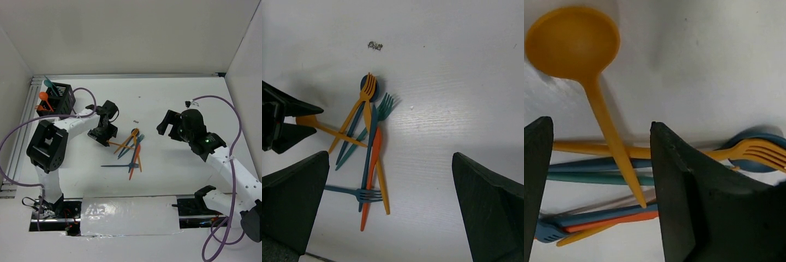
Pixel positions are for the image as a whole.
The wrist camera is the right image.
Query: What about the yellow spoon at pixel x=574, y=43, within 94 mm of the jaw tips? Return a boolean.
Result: true
